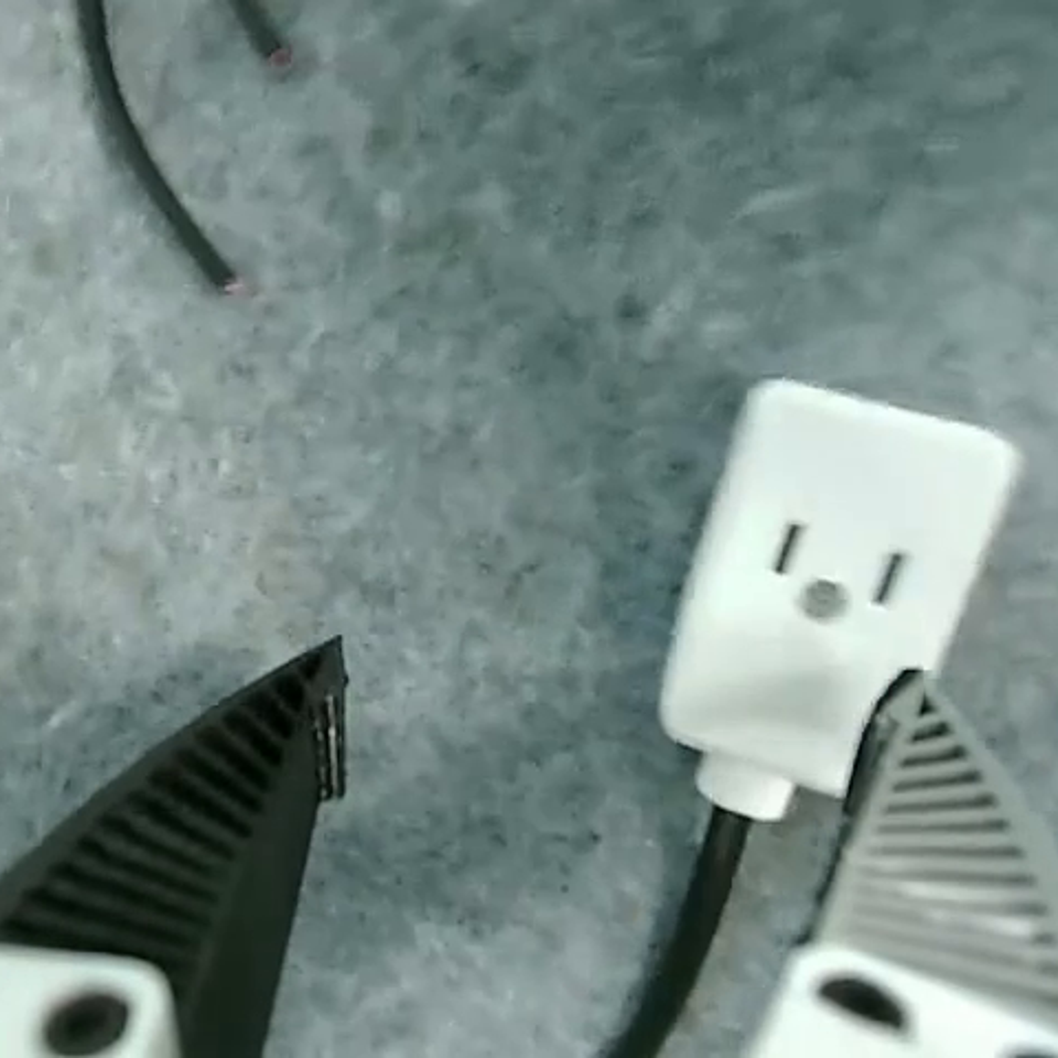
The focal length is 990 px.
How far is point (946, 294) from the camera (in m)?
0.135
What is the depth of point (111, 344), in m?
0.163
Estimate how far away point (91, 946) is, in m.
0.082
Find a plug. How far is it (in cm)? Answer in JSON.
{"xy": [858, 508], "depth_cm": 12.5}
